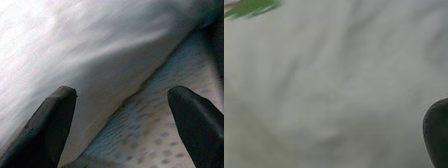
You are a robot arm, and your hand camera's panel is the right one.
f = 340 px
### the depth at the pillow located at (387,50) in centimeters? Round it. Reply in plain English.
Roughly 19 cm.

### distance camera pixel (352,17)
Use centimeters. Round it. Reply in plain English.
21 cm, roughly.

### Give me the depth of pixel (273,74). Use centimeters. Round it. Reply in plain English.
It's 21 cm away.

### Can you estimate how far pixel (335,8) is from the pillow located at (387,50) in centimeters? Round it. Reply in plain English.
~5 cm

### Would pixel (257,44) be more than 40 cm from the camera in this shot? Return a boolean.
False

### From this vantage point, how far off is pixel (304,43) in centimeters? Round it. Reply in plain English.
21 cm, roughly.

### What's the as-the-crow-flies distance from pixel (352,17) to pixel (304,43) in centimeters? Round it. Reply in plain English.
It comes to 3 cm.

